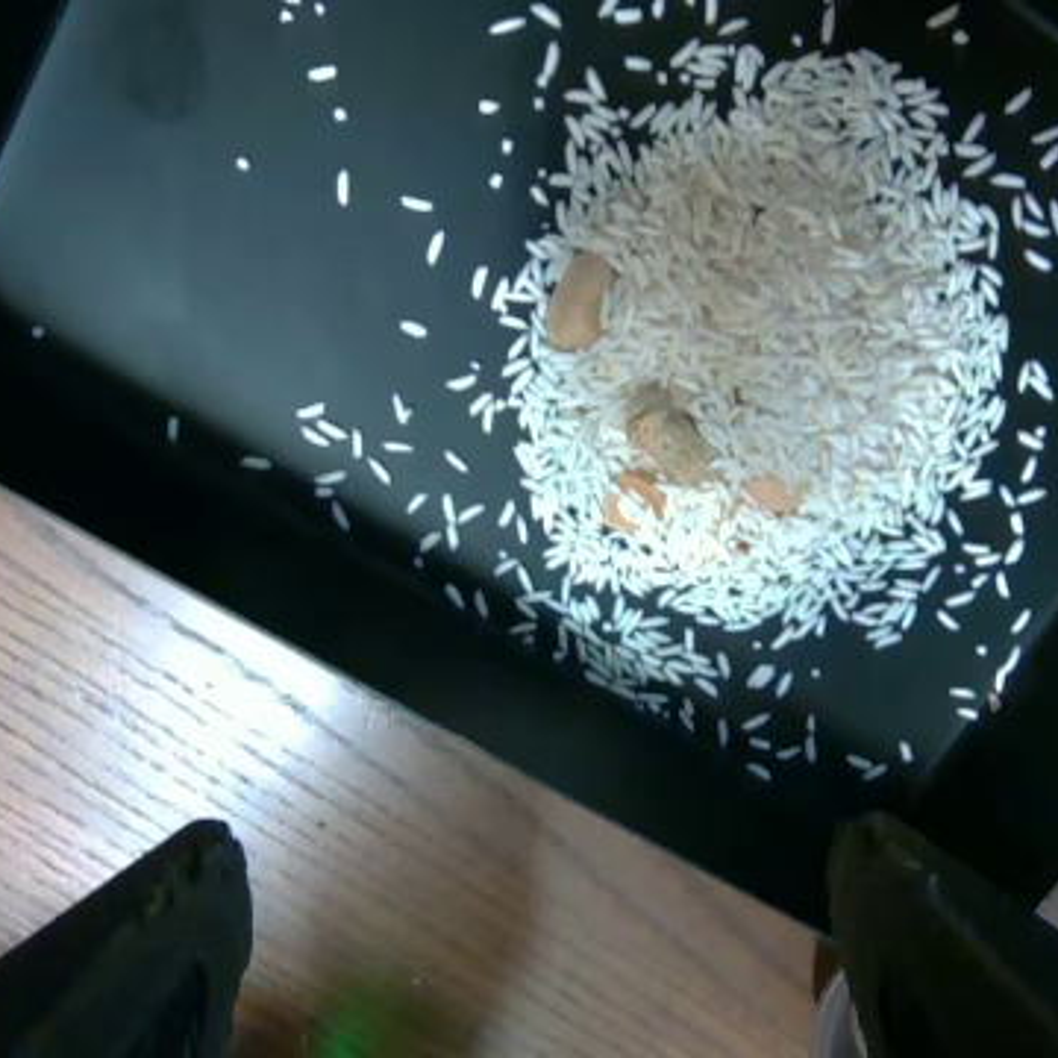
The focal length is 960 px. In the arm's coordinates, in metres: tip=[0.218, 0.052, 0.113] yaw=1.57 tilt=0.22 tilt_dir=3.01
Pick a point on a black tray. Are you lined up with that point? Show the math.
Black tray: at (77, 298)
Spot straight below the gripper: (513, 554)
Gap right in the picture ≈ -0.091 m
Gap up in the picture ≈ 0.055 m
Picture right, in the arm's axes = (cos(yaw), sin(yaw)) = (cos(1.57), sin(1.57)) = (0.001, 1.000)
Picture up, in the arm's axes = (-sin(yaw), cos(yaw)) = (-1.000, 0.001)
Move = gap right × picture right + gap up × picture up = -0.091 × (0.001, 1.000) + 0.055 × (-1.000, 0.001) = (-0.055, -0.091) m
Goal = tip + move = (0.218, 0.052) + (-0.055, -0.091) = (0.163, -0.039) m
Distance to move = √((-0.055)² + (-0.091)²) = 0.106 m
Lined up (within 0.02 m)? 0.106 ≥ 0.02, so no
